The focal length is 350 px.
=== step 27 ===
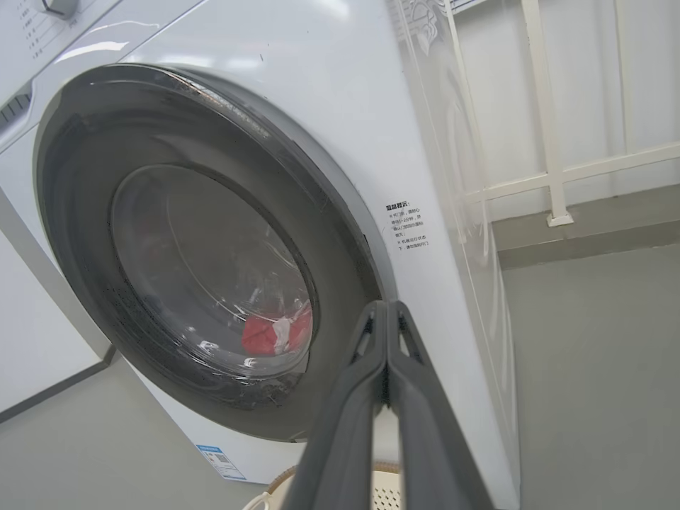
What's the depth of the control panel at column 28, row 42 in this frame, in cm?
40.4 centimetres
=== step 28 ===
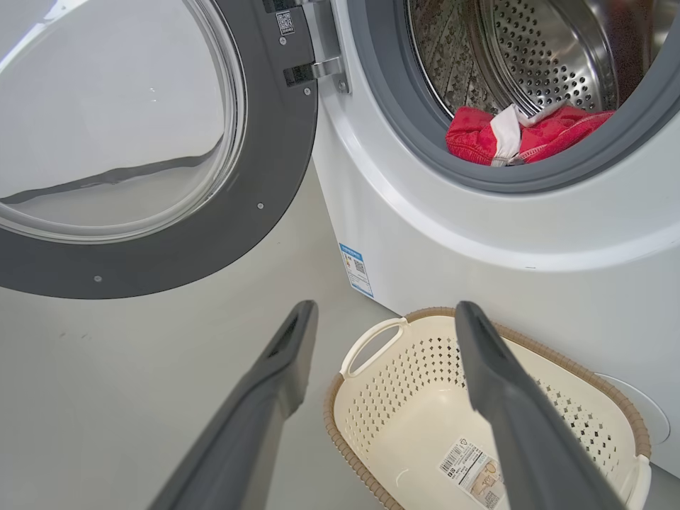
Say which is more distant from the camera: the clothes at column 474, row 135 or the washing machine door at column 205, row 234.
The washing machine door
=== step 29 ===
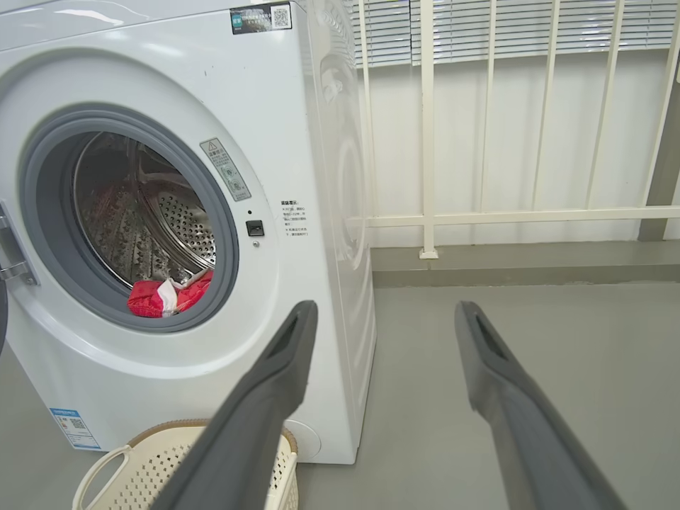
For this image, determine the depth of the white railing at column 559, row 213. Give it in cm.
127.9 centimetres
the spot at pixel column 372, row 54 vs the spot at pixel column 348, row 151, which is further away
The spot at pixel column 372, row 54
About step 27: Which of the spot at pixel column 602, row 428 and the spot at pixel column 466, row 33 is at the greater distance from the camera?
The spot at pixel column 466, row 33
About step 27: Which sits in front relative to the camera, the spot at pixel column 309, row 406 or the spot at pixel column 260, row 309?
The spot at pixel column 309, row 406
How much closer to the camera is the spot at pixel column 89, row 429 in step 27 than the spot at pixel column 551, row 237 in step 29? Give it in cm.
19.7 centimetres
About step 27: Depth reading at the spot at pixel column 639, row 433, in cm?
49.4 centimetres
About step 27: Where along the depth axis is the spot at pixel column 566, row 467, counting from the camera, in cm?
50.0 centimetres
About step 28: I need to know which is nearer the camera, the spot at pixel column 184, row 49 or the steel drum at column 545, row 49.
The spot at pixel column 184, row 49
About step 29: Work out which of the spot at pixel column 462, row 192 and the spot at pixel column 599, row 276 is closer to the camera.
The spot at pixel column 599, row 276
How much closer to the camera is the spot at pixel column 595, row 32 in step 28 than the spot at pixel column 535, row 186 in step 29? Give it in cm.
77.7 centimetres
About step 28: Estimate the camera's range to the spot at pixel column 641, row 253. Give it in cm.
25.7 centimetres
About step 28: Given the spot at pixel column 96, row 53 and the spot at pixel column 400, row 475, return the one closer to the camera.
The spot at pixel column 96, row 53
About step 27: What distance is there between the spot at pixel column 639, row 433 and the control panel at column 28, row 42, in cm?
98.1 centimetres
